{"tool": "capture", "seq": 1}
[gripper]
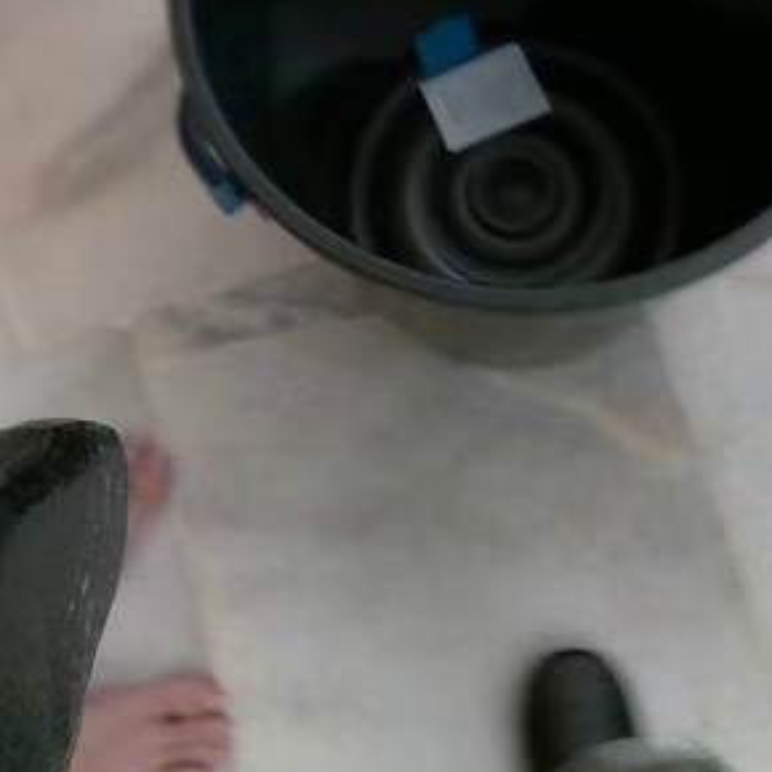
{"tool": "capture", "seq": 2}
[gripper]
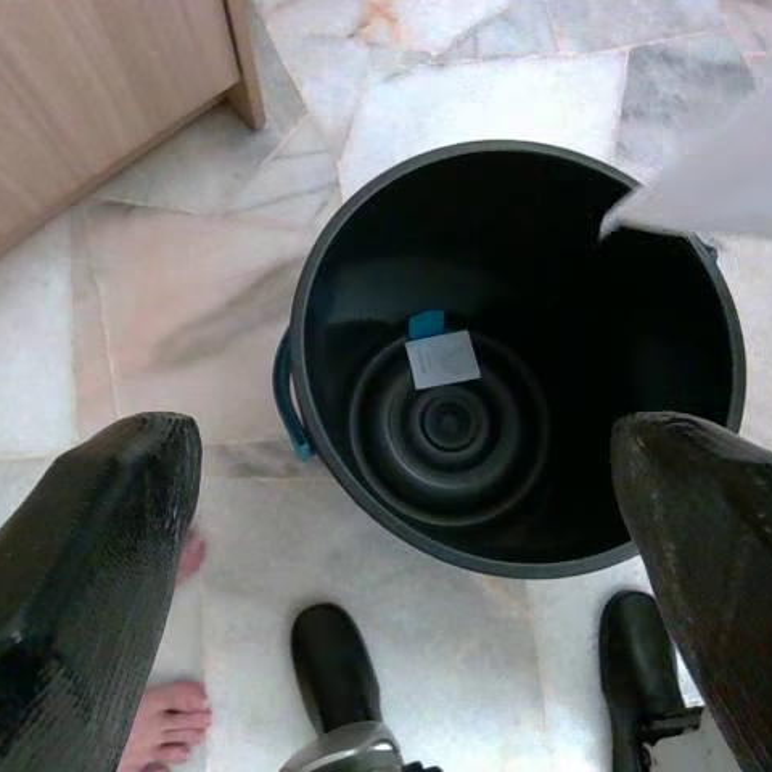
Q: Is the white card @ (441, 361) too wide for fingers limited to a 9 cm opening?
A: nope
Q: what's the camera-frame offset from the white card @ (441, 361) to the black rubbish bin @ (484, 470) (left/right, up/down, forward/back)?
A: right 4.1 cm, down 11.3 cm, back 2.9 cm
